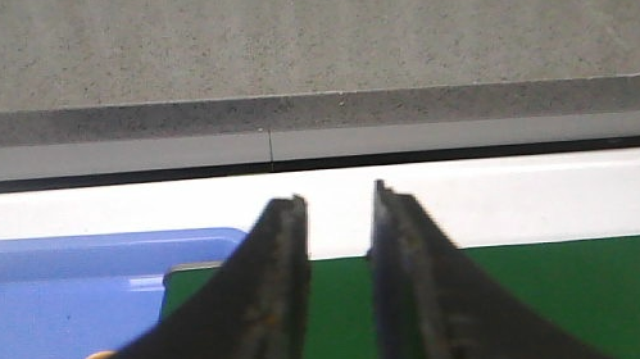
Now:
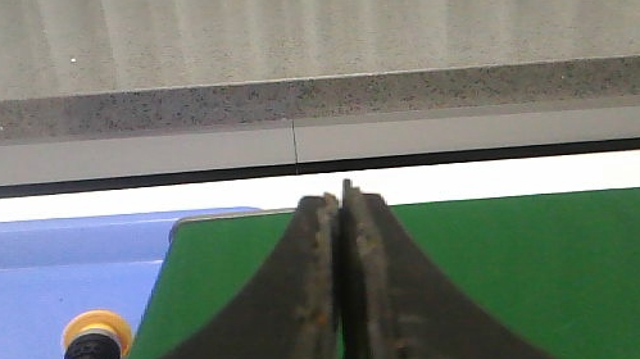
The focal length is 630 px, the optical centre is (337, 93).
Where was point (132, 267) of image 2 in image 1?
[129, 281]
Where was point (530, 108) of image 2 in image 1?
[485, 119]
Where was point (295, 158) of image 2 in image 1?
[269, 157]
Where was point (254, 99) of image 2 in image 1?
[232, 112]
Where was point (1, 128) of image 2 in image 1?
out of view
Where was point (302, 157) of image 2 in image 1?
[276, 157]
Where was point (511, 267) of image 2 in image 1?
hidden
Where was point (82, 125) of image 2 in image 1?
[71, 133]
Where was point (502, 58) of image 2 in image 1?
[462, 75]
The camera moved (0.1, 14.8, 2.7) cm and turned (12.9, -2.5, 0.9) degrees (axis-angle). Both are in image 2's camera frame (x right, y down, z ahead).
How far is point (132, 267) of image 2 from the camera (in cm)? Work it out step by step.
In image 1: (129, 281)
Lens distortion: small
Without the rotation = (129, 281) rotated by (-12.9, 2.5, -0.9) degrees = (144, 449)
Disparity in y = 449 − 267 = 182 px
Pixels from centre = 449 − 93 = 356 px
Depth = (focal length × move down − pixels from centre × move ahead) ÷ disparity = (630 × 14.8 − 356 × 2.7) ÷ 182 = (9324 − 961.2) ÷ 182 = 8362.8 ÷ 182 = 45.9 cm
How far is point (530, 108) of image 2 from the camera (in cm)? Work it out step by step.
In image 1: (485, 119)
Lens distortion: small
Without the rotation = (485, 119) rotated by (-12.9, 2.5, -0.9) degrees = (522, 263)
Disparity in y = 263 − 108 = 155 px
Pixels from centre = 263 − 93 = 170 px
Depth = (focal length × move down − pixels from centre × move ahead) ÷ disparity = (630 × 14.8 − 170 × 2.7) ÷ 155 = (9324 − 459) ÷ 155 = 8865 ÷ 155 = 57.2 cm
